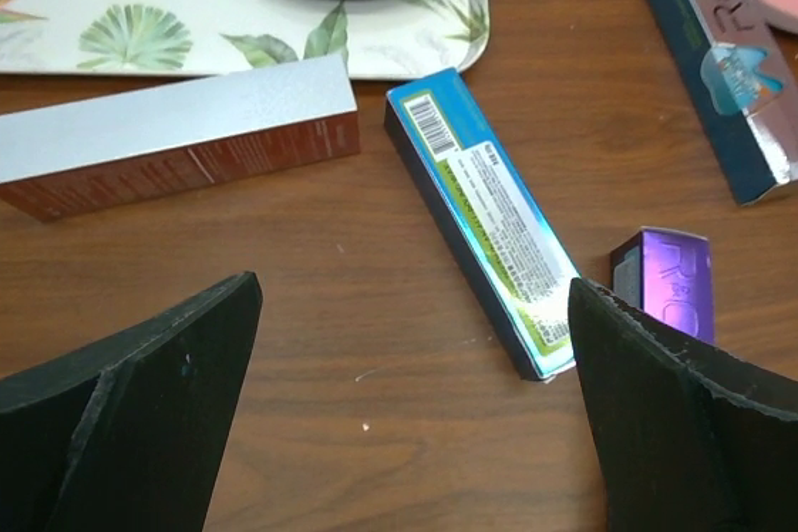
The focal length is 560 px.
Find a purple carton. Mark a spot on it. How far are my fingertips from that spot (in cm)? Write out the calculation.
Where the fingertips would meet: at (412, 289), depth ≈ 14.8 cm
Purple carton: at (663, 268), depth ≈ 30.5 cm
Forward = object depth - fingertip depth = 30.5 - 14.8 = 15.7 cm
Right of the fingertips ≈ 13.0 cm
Down from the fingertips ≈ 1.4 cm
Distance = √(forward² + right² + down²) = √(15.7² + 13.0² + 1.4²) = 20.4 cm
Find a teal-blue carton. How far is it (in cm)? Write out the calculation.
Location: (517, 268)
Edge pixels: (414, 83), (572, 366)
Size in the image = √((572 - 414)² + (366 - 83)²) = 324 px
Physical size ≈ 18.6 cm
Depth = focal length × physical size / size in the image = 560 × 18.6 / 324 = 32.1 cm
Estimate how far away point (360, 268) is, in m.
0.337
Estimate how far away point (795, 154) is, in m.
0.347
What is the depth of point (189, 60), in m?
0.369
